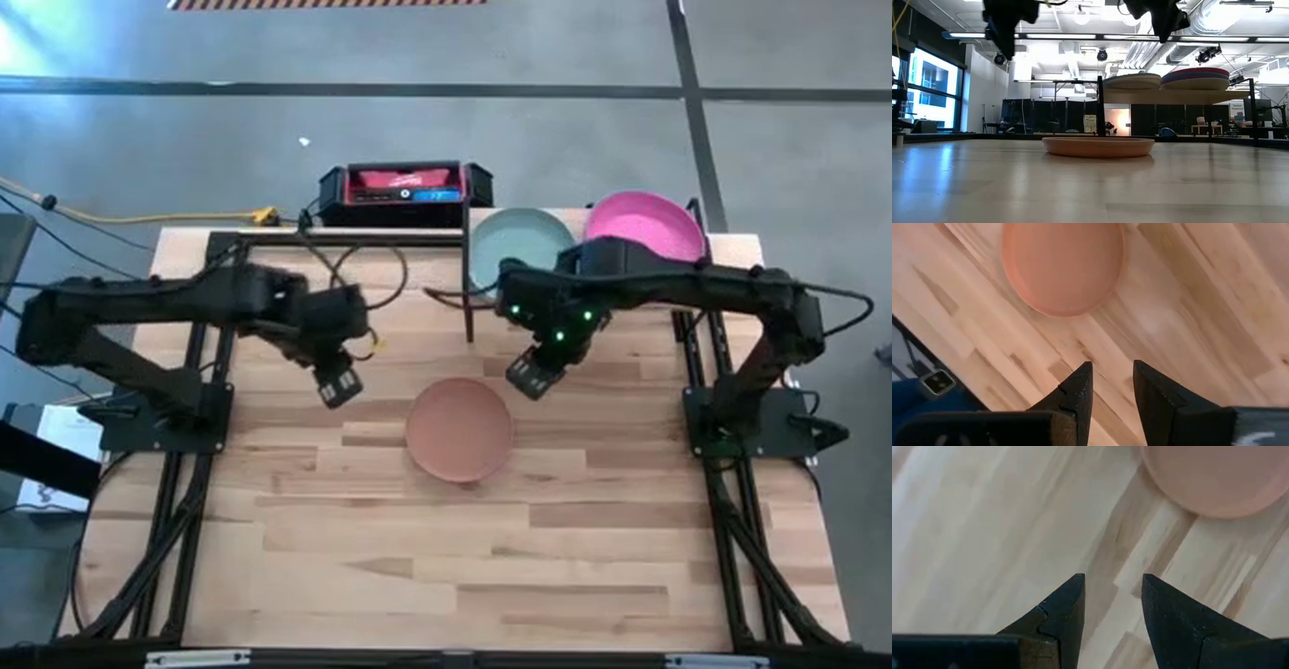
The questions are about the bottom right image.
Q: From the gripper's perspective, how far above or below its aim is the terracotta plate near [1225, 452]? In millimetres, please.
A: up: 52 millimetres
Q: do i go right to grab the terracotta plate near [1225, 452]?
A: yes
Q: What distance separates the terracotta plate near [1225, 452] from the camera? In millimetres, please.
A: 289 millimetres
